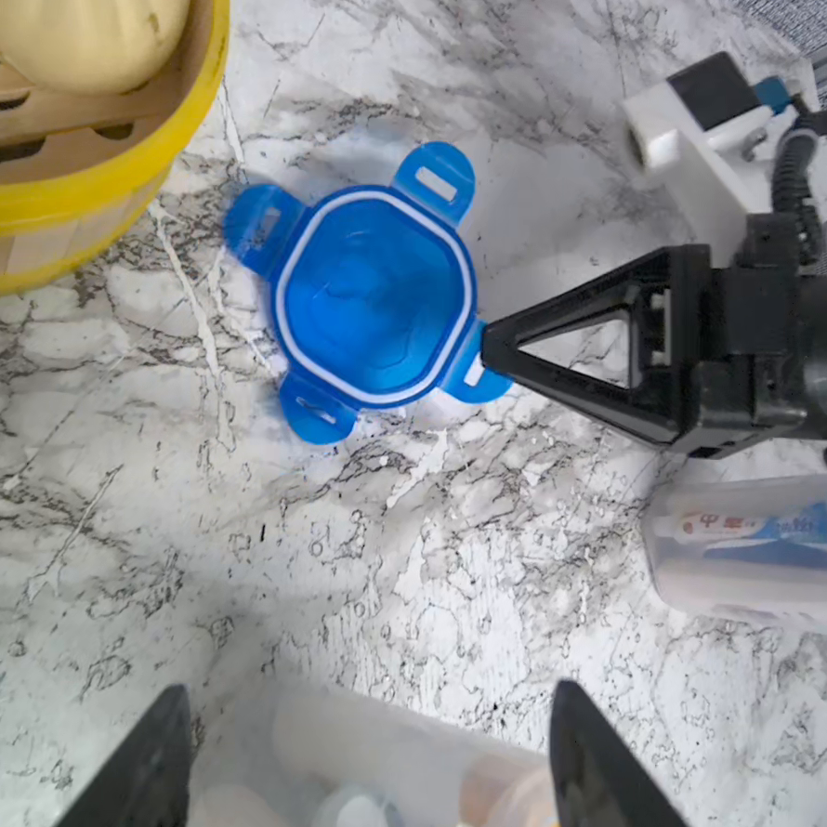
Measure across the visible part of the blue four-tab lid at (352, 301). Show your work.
True size ≈ 7.9 cm
Opposite edges: (271, 321), (473, 272)
Size in pixels = √((473 - 271)² + (321 - 272)²) = 208 px
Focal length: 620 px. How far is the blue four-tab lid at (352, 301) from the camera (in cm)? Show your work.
Depth = focal length · true size / size in pixels = 620 · 7.9 / 208 = 23.5 cm
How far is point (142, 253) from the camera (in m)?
0.223
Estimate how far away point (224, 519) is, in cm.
22.3
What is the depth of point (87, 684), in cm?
19.0
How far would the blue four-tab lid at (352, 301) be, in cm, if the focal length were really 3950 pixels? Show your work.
Depth = focal length · true size / size in pixels = 3950 · 7.9 / 208 = 150.0 cm
